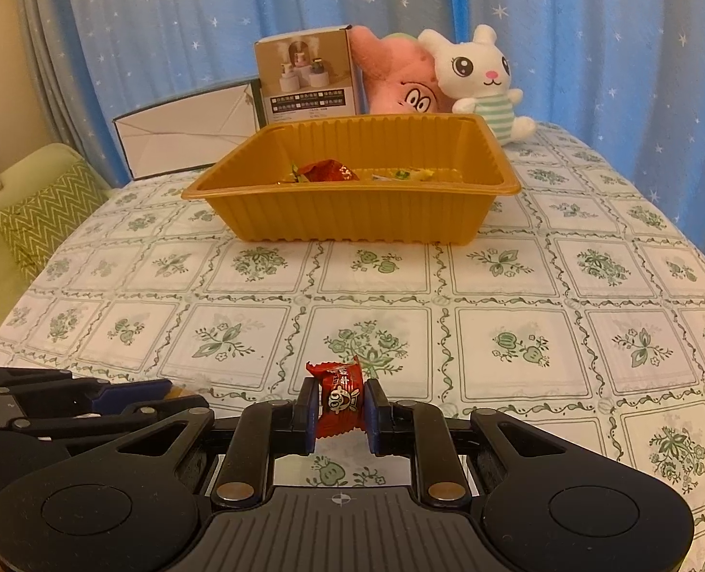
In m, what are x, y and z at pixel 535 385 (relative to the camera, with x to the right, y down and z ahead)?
(0.109, 0.057, 0.188)

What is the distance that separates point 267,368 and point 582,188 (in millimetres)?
398

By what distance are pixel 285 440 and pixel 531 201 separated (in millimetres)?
353

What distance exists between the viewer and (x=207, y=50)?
0.730m

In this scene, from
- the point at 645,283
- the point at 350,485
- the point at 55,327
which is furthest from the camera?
the point at 55,327

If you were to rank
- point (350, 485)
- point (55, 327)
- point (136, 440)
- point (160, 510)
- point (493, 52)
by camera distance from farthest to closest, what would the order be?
point (493, 52) > point (55, 327) > point (350, 485) > point (136, 440) > point (160, 510)

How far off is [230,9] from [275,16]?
0.370 feet

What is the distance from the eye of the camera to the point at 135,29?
2.436 ft

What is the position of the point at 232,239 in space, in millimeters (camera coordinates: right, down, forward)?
(-119, -47, 345)

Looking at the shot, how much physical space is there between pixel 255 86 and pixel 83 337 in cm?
40.0

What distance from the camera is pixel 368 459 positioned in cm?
17.0

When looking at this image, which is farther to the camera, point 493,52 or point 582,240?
point 493,52

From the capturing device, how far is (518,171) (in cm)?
40.2

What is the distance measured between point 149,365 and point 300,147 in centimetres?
31.8

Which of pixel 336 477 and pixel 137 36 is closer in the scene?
pixel 336 477

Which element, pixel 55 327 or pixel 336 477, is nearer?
pixel 336 477

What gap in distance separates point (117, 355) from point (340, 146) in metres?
0.337

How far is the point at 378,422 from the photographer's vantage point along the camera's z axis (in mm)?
95

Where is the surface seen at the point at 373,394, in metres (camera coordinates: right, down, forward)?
(0.007, 0.035, 0.114)

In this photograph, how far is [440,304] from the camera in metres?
0.248

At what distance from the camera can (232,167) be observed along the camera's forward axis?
343mm

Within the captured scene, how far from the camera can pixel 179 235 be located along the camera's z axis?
365 millimetres

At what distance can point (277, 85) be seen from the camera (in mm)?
459
